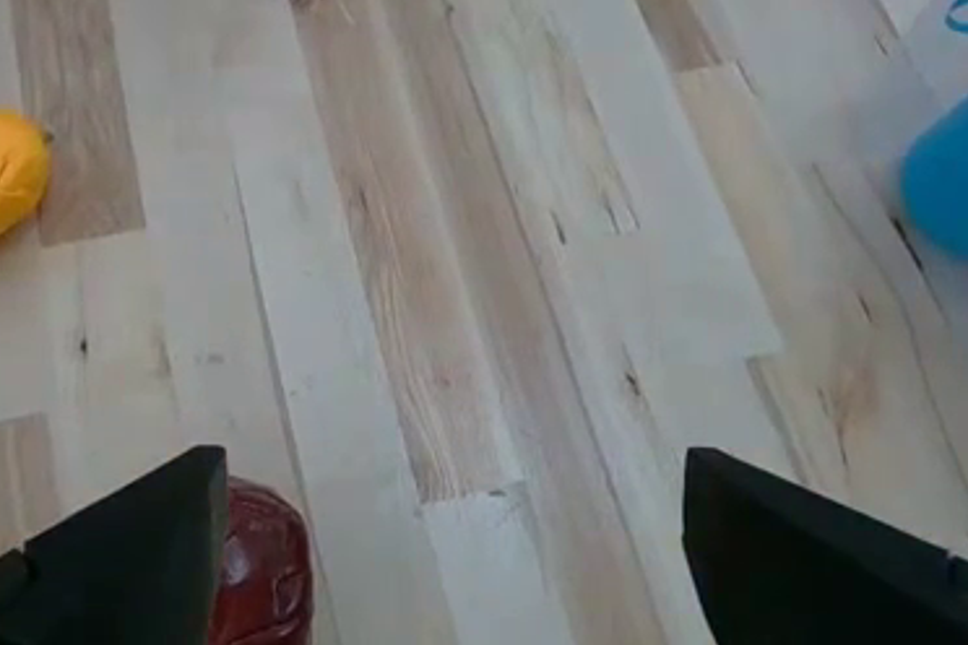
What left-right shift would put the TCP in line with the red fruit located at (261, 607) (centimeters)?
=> 4.6 left
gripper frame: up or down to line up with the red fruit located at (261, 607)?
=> down
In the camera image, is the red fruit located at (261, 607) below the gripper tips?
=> yes
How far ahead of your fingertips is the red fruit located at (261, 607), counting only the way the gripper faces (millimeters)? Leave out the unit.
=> 119
